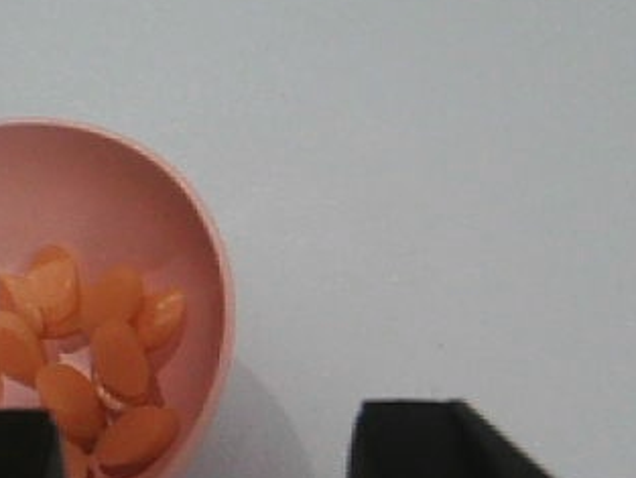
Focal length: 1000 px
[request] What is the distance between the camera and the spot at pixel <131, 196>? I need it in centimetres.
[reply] 31.0 centimetres, roughly.
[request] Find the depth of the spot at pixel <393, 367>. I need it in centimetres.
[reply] The spot at pixel <393, 367> sits about 32.3 centimetres away.
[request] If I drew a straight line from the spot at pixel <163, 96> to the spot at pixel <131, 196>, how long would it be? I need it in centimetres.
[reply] approx 8.1 centimetres
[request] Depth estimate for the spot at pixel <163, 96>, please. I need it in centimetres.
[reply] It's about 37.9 centimetres away.
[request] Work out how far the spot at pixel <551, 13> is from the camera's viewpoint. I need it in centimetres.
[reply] It's roughly 39.7 centimetres from the lens.
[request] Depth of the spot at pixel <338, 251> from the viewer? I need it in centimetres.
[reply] About 34.4 centimetres.
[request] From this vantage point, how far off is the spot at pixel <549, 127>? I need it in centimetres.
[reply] Close to 37.0 centimetres.
